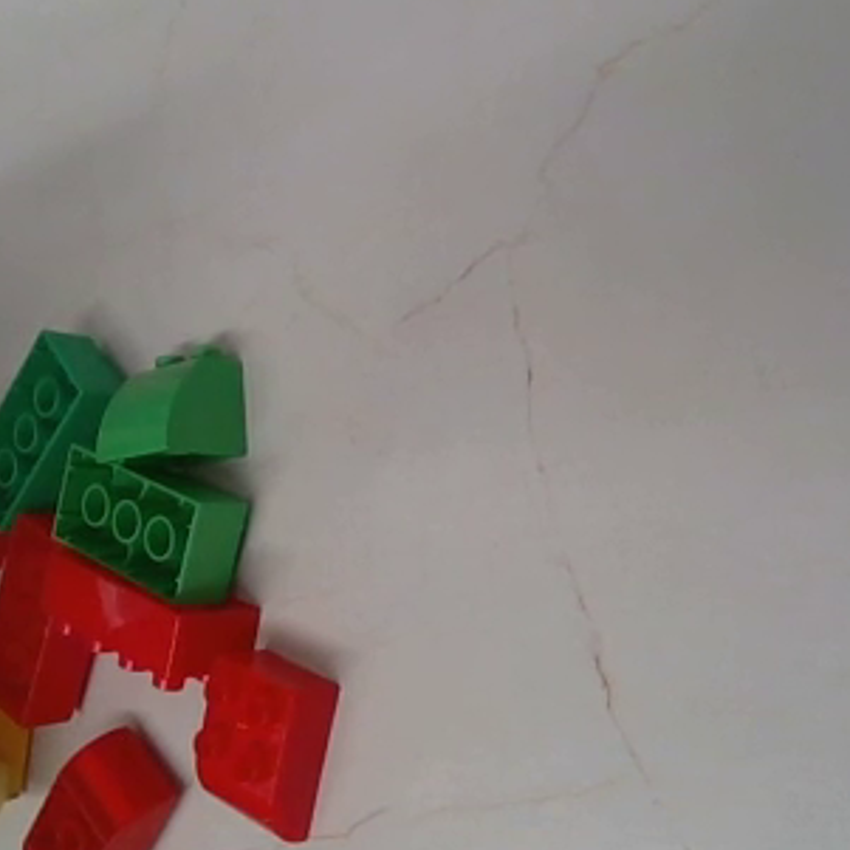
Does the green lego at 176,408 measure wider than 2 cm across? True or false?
True
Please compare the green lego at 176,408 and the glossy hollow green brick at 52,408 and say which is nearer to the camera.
green lego
